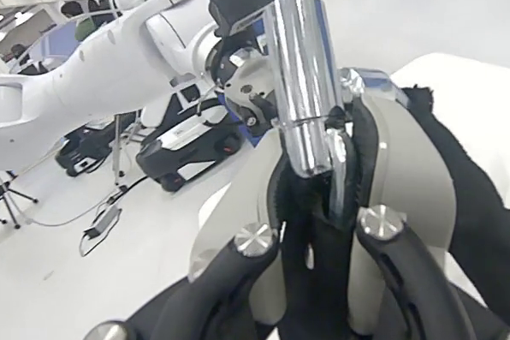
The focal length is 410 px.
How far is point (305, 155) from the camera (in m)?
0.11
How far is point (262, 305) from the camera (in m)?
0.09
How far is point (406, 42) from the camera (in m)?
2.97
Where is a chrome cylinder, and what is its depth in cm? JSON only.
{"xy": [295, 22], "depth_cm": 11.6}
